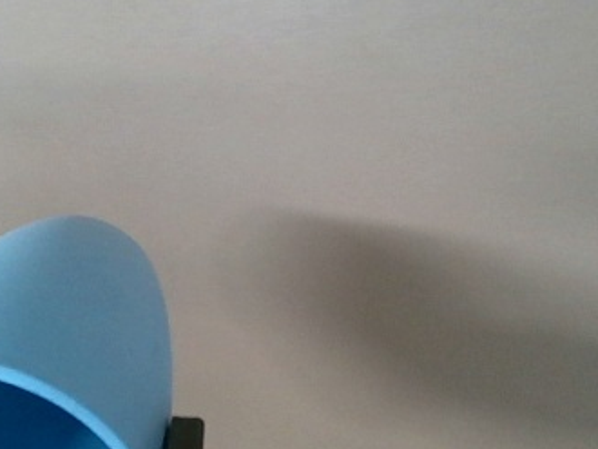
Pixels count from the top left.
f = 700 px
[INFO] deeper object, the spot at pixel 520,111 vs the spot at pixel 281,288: the spot at pixel 281,288
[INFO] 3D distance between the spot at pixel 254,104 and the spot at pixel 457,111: 9 centimetres
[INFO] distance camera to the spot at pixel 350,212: 31 centimetres
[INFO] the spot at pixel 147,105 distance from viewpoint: 34 centimetres
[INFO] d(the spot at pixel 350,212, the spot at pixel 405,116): 5 centimetres
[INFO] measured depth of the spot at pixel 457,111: 29 centimetres
